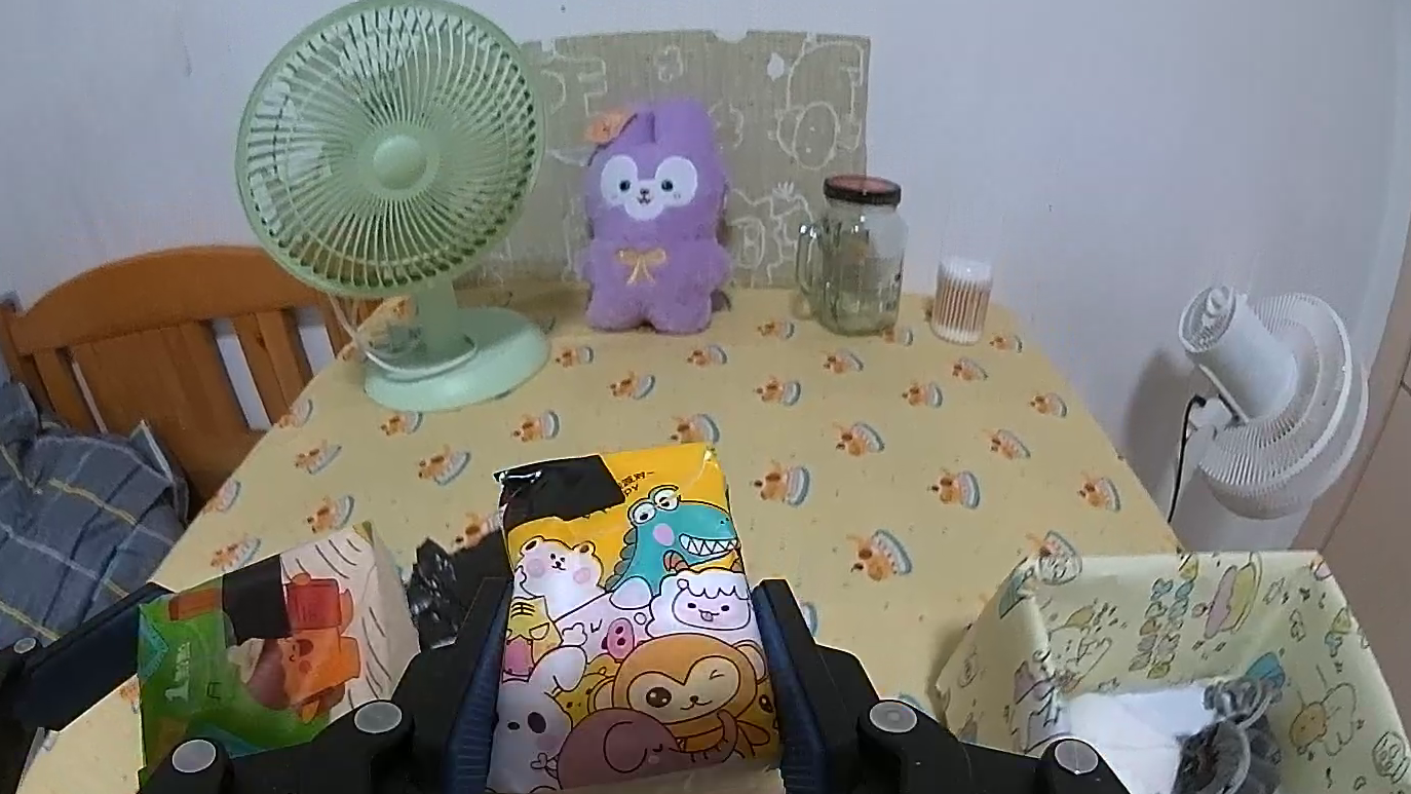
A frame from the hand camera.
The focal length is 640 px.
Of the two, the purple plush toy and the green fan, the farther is the purple plush toy.
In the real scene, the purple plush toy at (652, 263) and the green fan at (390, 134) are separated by 27 centimetres, point to point.
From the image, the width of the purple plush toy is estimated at 12 centimetres.
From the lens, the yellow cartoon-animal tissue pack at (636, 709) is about 9 centimetres away.
